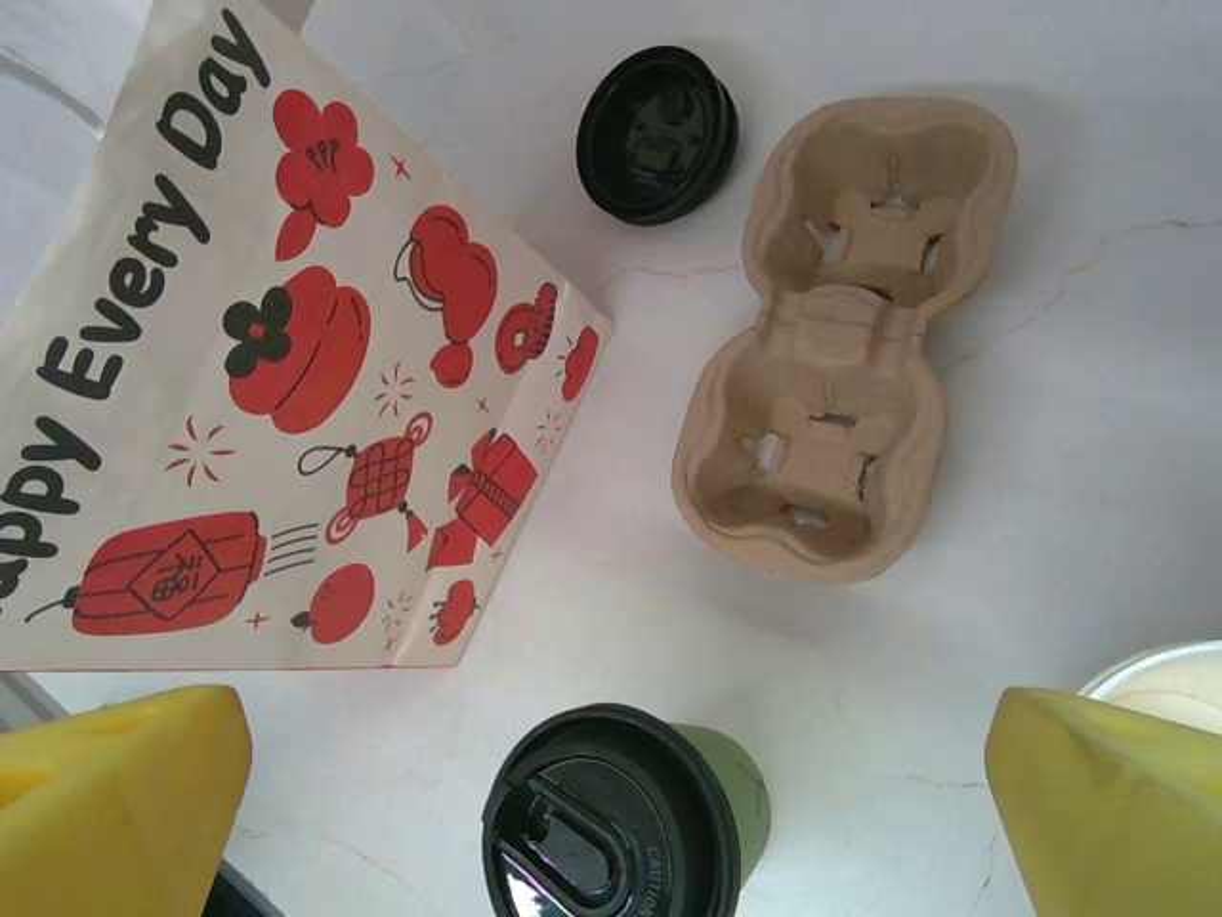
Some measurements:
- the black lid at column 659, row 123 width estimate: 8.9 centimeters
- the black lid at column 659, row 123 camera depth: 41.7 centimeters
